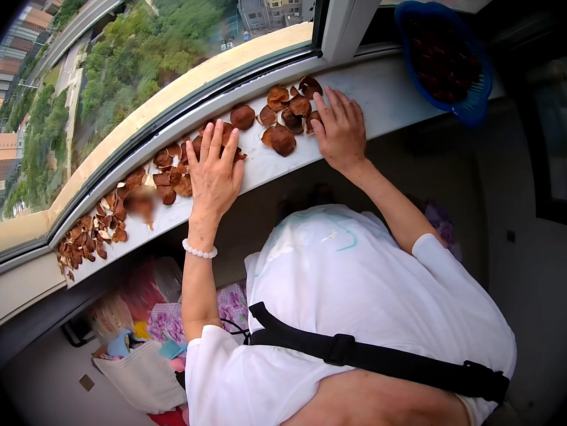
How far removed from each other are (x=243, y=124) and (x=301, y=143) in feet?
0.351

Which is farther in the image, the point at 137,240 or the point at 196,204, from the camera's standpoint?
the point at 137,240

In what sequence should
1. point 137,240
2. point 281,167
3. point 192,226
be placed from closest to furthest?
point 192,226, point 281,167, point 137,240

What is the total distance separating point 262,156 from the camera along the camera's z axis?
0.377m

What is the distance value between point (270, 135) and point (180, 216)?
0.783 feet

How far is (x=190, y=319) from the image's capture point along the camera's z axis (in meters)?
0.318

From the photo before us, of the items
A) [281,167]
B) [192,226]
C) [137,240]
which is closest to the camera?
[192,226]

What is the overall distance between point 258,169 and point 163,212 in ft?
0.729

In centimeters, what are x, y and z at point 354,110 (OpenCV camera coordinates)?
(12.2, -17.6, 33.1)

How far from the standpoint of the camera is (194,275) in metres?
0.330

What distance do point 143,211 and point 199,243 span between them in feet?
0.635

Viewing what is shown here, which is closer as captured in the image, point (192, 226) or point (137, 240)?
point (192, 226)

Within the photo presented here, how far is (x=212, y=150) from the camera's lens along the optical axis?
13.17 inches

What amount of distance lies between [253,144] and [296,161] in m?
0.083

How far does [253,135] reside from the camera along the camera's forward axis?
0.376 metres

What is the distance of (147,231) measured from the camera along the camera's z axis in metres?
0.416

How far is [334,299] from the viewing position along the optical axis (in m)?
0.208

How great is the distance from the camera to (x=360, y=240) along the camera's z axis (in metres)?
0.313

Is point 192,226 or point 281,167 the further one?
point 281,167

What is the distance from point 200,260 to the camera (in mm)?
333

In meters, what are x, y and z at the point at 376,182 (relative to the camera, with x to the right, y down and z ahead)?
(0.156, -0.052, 0.341)

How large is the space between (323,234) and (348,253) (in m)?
0.094

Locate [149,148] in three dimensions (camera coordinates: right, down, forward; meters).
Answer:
(-0.265, -0.127, 0.355)
